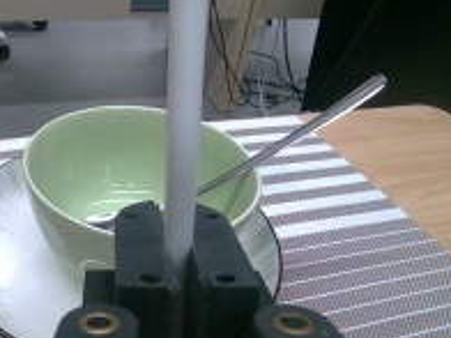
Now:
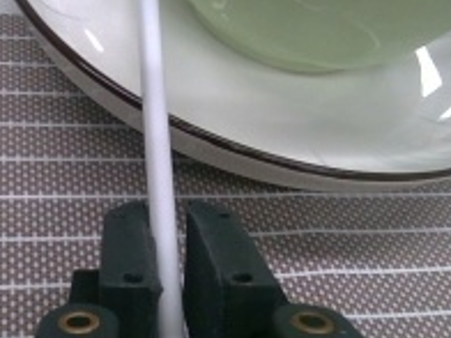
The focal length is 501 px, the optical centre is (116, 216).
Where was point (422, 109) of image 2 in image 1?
hidden
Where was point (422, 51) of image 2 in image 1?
hidden
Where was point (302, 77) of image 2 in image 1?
hidden
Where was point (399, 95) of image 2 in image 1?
hidden
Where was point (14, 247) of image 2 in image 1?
out of view
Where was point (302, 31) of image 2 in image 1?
hidden
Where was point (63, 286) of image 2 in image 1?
out of view
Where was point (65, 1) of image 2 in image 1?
out of view
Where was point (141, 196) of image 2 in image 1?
out of view
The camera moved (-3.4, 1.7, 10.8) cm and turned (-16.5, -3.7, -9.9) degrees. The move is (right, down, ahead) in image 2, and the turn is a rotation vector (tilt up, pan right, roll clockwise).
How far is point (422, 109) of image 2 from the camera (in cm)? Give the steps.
Same point in image 1: hidden, so can't triangulate
Depth by eye ~ 16.2 cm
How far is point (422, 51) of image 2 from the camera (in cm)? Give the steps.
Same point in image 1: hidden, so can't triangulate
Depth by eye ~ 17.7 cm
